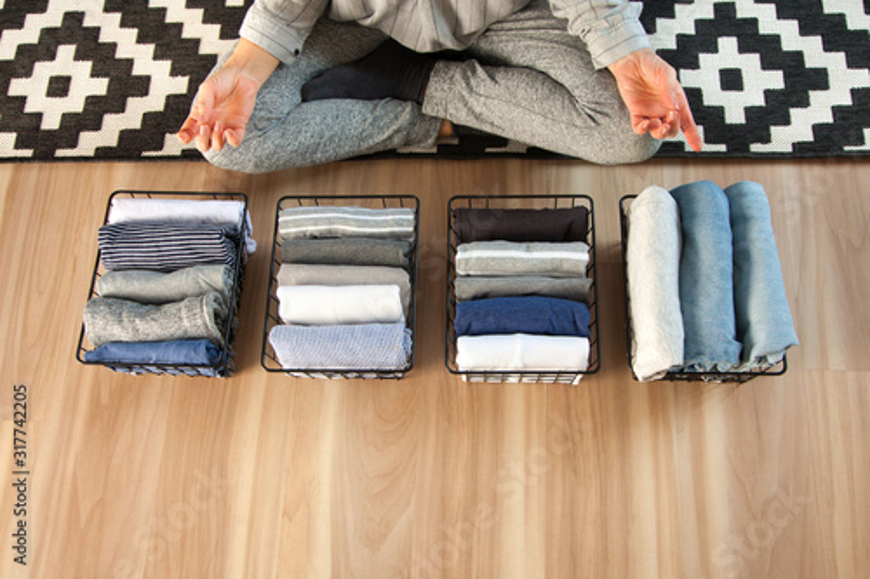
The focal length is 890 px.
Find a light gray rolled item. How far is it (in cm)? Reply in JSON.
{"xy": [655, 284], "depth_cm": 119.1}
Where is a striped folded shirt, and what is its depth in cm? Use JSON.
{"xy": [343, 346], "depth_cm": 122.1}
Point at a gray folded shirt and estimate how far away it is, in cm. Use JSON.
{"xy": [155, 320], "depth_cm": 124.2}
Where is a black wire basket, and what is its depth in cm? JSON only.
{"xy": [453, 287], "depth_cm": 136.9}
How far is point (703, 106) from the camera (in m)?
1.45
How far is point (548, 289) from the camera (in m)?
1.24
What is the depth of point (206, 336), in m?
1.25
